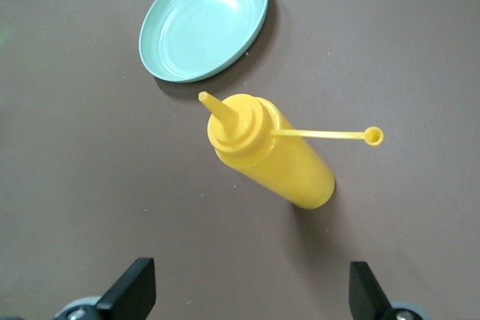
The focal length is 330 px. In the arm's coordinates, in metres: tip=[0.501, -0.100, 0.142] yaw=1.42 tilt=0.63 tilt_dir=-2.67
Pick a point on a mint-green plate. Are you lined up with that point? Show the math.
Mint-green plate: at (205, 18)
Where the gripper would land, going straight down: (328, 272)
Gap right in the image ≈ -0.150 m
Gap up in the image ≈ 0.331 m
Image right, in the arm's axes = (cos(yaw), sin(yaw)) = (cos(1.42), sin(1.42)) = (0.150, 0.989)
Image up, in the arm's axes = (-sin(yaw), cos(yaw)) = (-0.989, 0.150)
Move = gap right × image right + gap up × image up = -0.150 × (0.150, 0.989) + 0.331 × (-0.989, 0.150) = (-0.350, -0.099) m
Target = tip + move = (0.501, -0.100) + (-0.350, -0.099) = (0.151, -0.199) m
Length of the move = √((-0.350)² + (-0.099)²) = 0.364 m
Lined up (within 0.02 m)? 0.364 ≥ 0.02, so no
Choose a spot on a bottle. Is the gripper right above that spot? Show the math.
Bottle: at (281, 163)
Where the gripper would land, going straight down: (328, 272)
Gap right in the image ≈ 0.002 m
Gap up in the image ≈ 0.064 m
Image right, in the arm's axes = (cos(yaw), sin(yaw)) = (cos(1.42), sin(1.42)) = (0.150, 0.989)
Image up, in the arm's axes = (-sin(yaw), cos(yaw)) = (-0.989, 0.150)
Move = gap right × image right + gap up × image up = 0.002 × (0.150, 0.989) + 0.064 × (-0.989, 0.150) = (-0.063, 0.012) m
Target = tip + move = (0.501, -0.100) + (-0.063, 0.012) = (0.438, -0.088) m
Length of the move = √((-0.063)² + 0.012²) = 0.064 m
Lined up (within 0.02 m)? 0.064 ≥ 0.02, so no
